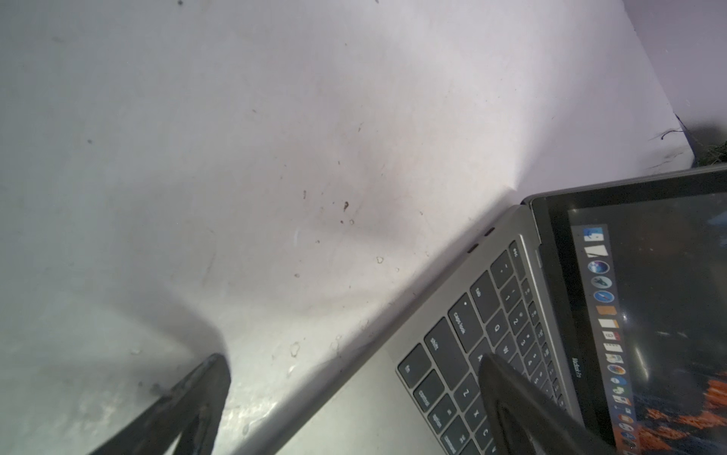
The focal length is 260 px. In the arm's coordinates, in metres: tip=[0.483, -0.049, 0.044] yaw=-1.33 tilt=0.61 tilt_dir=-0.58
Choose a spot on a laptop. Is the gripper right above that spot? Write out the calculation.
Laptop: pixel (587, 288)
Going straight down, the gripper lands at: (333, 338)
Offset right in the image ≈ 0.163 m
Offset up in the image ≈ 0.007 m
Image right, in the arm's axes = (cos(yaw), sin(yaw)) = (cos(-1.33), sin(-1.33)) = (0.238, -0.971)
Image up, in the arm's axes = (-sin(yaw), cos(yaw)) = (0.971, 0.238)
Move = offset right · image right + offset up · image up = 0.163 · (0.238, -0.971) + 0.007 · (0.971, 0.238) = (0.046, -0.157) m
Goal = tip + move = (0.483, -0.049) + (0.046, -0.157) = (0.529, -0.206) m
Length of the move = √(0.046² + (-0.157)²) = 0.164 m
Lined up (within 0.02 m)? 0.164 ≥ 0.02, so no
